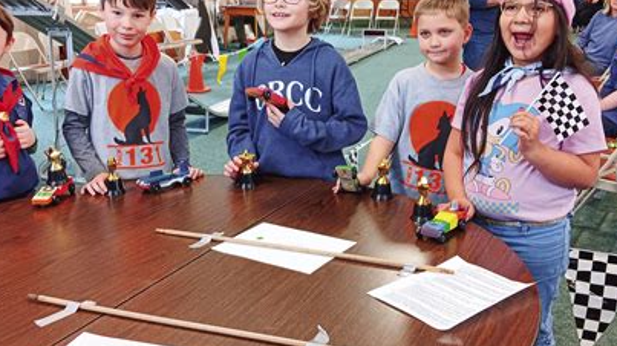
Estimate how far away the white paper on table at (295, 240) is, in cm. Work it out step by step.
Opposite edges: (212, 248), (356, 242)
Real size ≈ 34.3 cm
Size in pixels = √((356 - 212)² + (248 - 242)²) = 144 px
Focal length ≈ 620 px
Distance = focal length × real size / size in pixels = 620 × 34.3 / 144 = 147.7 cm
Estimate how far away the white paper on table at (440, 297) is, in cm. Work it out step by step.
Opposite edges: (368, 294), (532, 283)
Real size ≈ 32.3 cm
Size in pixels = √((532 - 368)² + (294 - 283)²) = 164 px
Distance = focal length × real size / size in pixels = 620 × 32.3 / 164 = 122.1 cm
